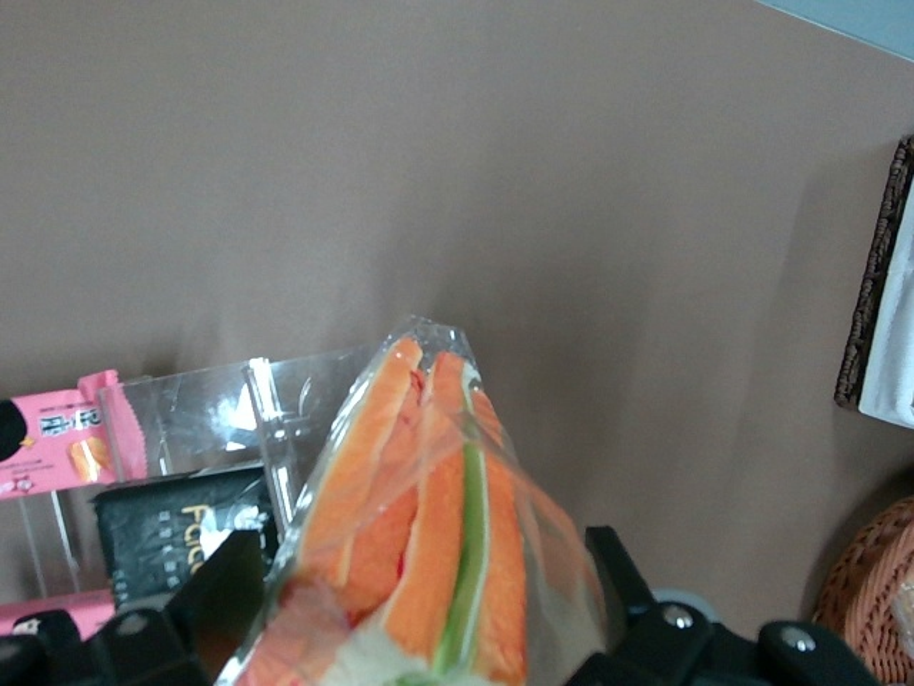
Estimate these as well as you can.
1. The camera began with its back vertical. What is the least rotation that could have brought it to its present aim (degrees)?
82
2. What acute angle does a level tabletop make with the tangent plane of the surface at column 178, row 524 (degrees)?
6
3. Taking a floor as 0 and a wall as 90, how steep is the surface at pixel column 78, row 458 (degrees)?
8
